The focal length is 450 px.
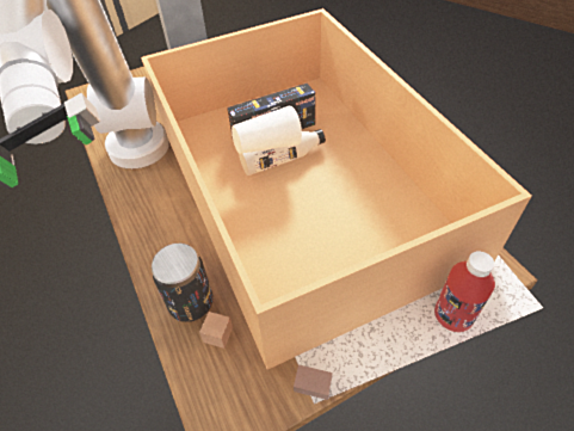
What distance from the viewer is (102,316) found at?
1757 mm

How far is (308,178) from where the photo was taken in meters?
0.877

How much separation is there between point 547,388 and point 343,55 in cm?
131.9

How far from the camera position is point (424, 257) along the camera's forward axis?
23.93 inches

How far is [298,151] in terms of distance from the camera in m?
0.878

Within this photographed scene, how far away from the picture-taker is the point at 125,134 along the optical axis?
0.874 metres

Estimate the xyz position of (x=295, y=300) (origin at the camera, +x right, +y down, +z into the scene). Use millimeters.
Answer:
(9, 98, 536)

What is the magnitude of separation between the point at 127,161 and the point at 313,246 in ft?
1.363

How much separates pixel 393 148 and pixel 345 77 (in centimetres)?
20.0

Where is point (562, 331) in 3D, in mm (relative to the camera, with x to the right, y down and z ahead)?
(986, 412, 1666)

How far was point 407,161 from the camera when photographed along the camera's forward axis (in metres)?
0.857

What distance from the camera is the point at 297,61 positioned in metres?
1.022

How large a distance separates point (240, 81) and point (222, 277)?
1.540 feet

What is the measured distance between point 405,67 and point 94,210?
1.942m

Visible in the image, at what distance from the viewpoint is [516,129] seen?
2.343 meters

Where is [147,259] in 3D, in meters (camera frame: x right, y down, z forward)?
(-0.239, 0.075, 0.777)

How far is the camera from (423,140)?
0.784 m
